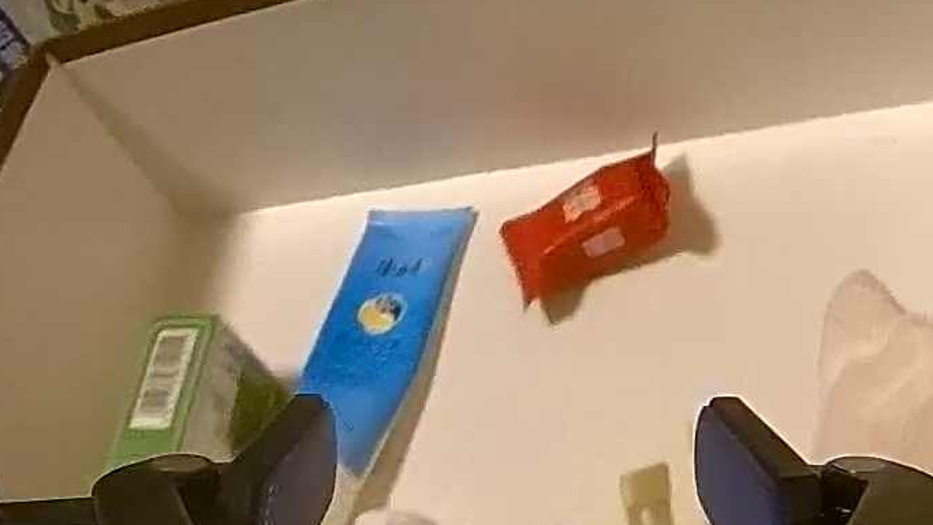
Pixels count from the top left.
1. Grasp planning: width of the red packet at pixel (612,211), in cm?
Approximately 3.2 cm.
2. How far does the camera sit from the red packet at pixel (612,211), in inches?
Approximately 13.5 in.
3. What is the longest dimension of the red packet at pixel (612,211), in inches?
Approximately 2.4 in.
